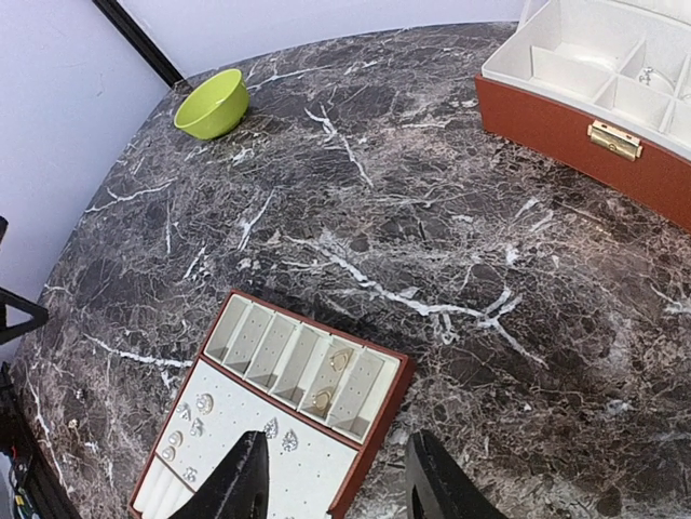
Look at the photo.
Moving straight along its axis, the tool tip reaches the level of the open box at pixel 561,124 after 17.0 centimetres.
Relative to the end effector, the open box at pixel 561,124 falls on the right.
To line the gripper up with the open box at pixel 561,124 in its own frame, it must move 8.0 centimetres up.
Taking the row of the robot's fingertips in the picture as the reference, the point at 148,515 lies below it.
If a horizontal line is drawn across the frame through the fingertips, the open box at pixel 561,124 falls above it.
